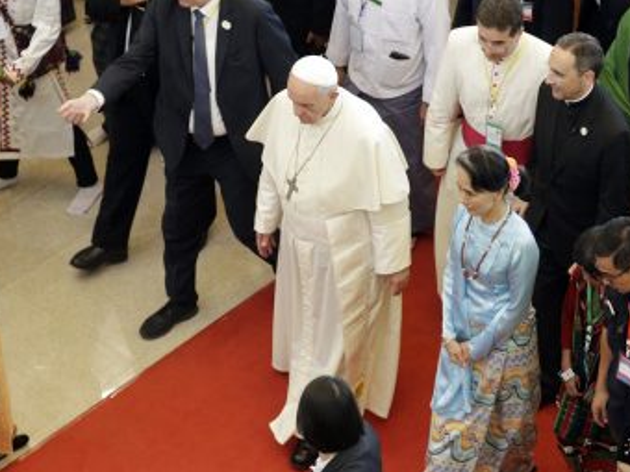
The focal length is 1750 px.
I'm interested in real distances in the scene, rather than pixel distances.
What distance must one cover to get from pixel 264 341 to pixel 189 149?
905mm

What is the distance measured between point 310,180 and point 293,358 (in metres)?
0.82

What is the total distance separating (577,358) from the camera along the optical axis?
6.46m

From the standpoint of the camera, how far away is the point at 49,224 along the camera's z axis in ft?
27.7

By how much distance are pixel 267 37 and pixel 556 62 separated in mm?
1296

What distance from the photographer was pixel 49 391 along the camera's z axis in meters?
7.34

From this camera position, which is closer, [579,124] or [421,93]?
[579,124]

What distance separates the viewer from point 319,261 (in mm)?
6828

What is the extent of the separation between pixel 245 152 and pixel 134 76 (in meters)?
0.56

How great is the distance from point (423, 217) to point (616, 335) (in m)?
2.35

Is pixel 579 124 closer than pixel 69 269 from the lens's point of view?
Yes

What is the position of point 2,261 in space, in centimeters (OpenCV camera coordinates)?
(-145, 12, 819)

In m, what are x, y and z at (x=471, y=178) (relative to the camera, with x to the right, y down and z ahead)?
(0.53, -0.19, 5.90)

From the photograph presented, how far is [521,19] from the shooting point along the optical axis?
6.77 metres

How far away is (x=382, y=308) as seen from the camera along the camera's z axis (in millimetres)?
6949

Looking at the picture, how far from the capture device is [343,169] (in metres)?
6.57

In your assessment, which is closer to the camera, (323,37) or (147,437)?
(147,437)

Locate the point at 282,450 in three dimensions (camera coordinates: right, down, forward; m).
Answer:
(-0.13, 0.86, 7.01)

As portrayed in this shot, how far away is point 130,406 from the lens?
7.26m

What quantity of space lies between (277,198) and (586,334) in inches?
53.4

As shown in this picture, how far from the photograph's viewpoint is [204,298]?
792 cm
